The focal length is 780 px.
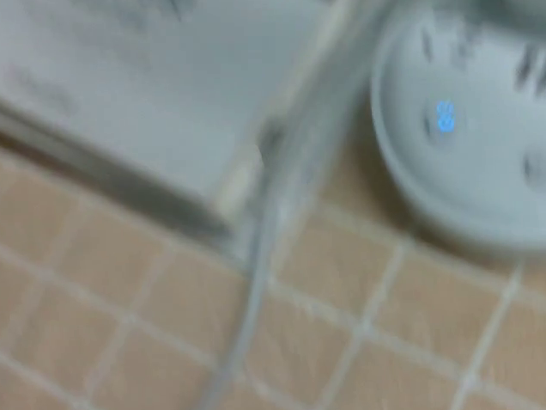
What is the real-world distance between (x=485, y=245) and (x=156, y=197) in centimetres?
13.9

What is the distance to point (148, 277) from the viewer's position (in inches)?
13.75

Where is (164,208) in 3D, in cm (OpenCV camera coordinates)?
(-4.6, 0.2, 34.6)

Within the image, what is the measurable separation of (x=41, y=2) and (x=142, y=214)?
0.356 feet

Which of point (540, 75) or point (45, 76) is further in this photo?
point (45, 76)

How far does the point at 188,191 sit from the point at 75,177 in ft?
0.279

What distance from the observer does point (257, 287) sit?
328 mm

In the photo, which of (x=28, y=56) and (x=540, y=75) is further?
(x=28, y=56)

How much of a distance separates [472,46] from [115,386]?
203 mm

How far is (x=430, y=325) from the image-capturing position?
0.303 meters

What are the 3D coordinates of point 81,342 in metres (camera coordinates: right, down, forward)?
(-0.081, 0.059, 0.348)

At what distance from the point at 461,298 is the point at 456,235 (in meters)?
0.026

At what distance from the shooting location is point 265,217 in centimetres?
33.8

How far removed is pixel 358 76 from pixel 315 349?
0.124 meters

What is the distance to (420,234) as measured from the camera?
1.046ft

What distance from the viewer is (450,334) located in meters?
0.299

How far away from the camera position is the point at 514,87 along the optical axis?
0.297 metres

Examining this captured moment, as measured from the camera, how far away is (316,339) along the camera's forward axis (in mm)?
316

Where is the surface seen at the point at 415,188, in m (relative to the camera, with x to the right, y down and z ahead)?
(0.055, -0.007, 0.299)

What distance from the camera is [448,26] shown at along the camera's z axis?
0.317m
